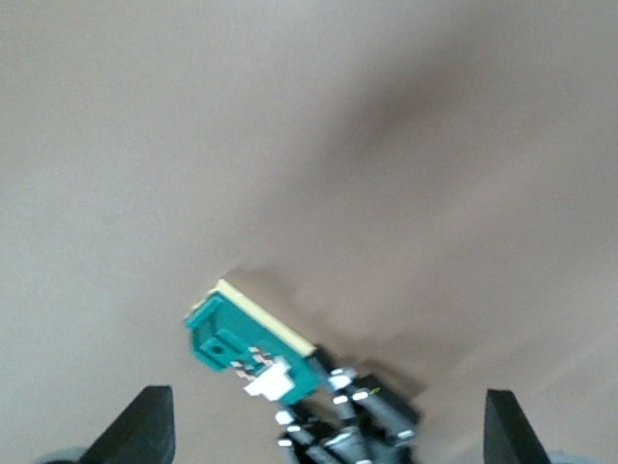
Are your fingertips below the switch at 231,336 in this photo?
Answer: Yes.
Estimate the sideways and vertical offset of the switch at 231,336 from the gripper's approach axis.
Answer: Move the gripper 9.4 centimeters to the left and 7.0 centimeters down.
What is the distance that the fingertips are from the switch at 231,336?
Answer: Around 27.2 centimeters to the switch at 231,336.
